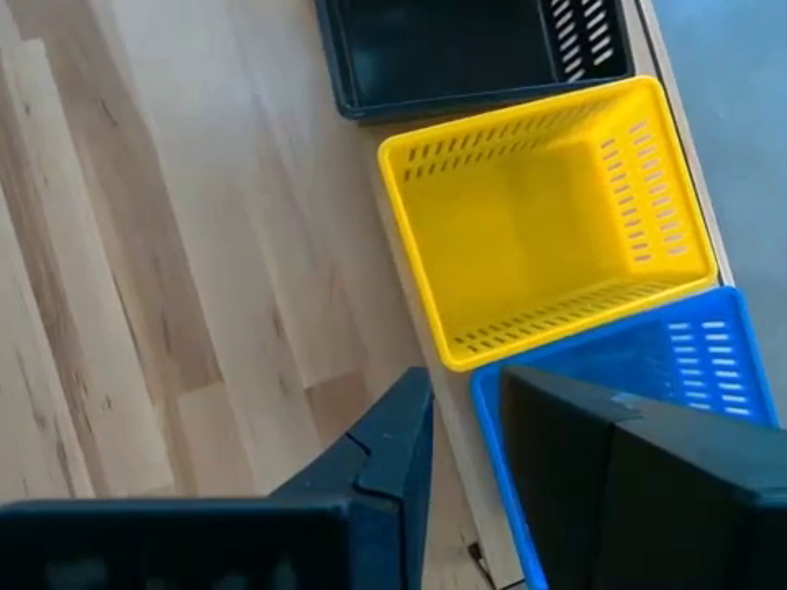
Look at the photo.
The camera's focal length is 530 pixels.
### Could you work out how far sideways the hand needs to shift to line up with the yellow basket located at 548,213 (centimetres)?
right 7.1 cm

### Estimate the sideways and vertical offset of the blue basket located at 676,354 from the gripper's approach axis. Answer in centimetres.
right 15.3 cm, down 9.5 cm

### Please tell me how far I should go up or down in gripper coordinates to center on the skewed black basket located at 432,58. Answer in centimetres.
up 8.1 cm

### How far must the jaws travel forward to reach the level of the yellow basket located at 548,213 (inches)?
9.2 in

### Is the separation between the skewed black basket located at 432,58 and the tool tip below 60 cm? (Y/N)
Y

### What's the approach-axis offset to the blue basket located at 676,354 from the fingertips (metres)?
0.204 m

